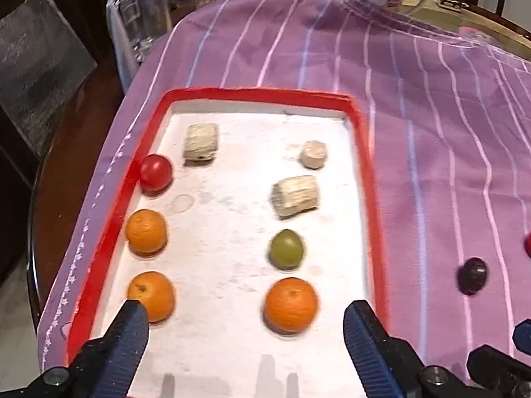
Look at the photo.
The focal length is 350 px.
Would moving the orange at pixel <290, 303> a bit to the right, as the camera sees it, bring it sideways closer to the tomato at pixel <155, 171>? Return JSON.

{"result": "no"}

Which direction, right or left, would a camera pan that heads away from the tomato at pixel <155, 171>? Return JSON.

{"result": "right"}

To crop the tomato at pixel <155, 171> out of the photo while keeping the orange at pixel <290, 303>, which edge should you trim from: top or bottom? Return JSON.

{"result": "top"}

